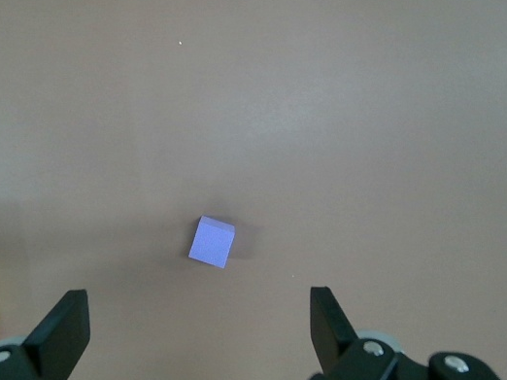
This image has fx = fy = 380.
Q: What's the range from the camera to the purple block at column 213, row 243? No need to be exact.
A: 599 millimetres
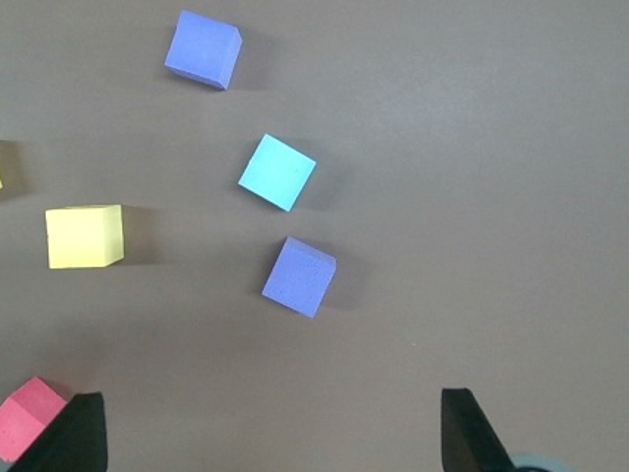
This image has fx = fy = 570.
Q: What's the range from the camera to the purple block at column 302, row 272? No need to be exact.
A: 596 millimetres
